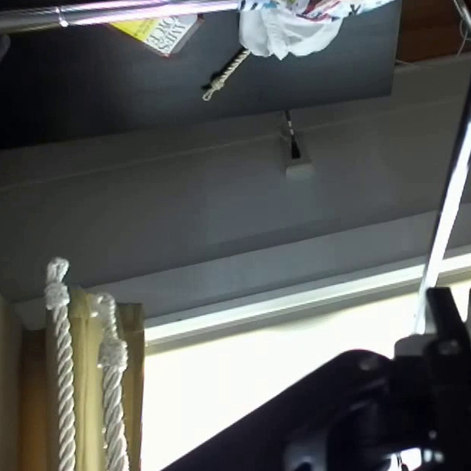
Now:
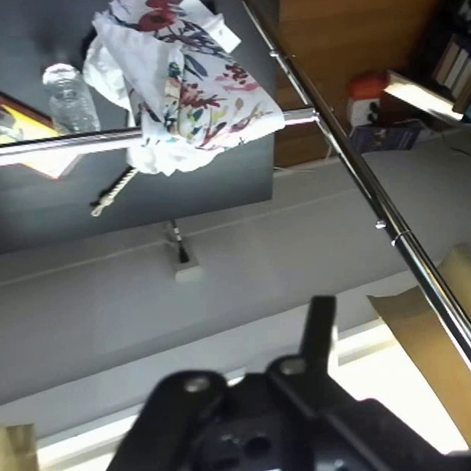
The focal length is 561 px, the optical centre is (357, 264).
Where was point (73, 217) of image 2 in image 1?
[185, 100]
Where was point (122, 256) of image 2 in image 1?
[236, 147]
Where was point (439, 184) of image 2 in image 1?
out of view
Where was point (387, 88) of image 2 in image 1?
out of view
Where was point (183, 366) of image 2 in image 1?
[285, 265]
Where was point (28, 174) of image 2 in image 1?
[140, 50]
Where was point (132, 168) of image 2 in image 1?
[244, 49]
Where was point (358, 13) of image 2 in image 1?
out of view
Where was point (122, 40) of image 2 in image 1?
out of view
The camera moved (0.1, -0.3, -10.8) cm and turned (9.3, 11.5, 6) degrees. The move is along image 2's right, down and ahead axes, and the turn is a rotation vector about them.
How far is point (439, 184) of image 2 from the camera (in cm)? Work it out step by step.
Match in image 1: out of view, so can't triangulate
Estimated depth ≈ 196.8 cm
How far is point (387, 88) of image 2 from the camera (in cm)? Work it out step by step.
Match in image 1: out of view, so can't triangulate
Estimated depth ≈ 185.9 cm
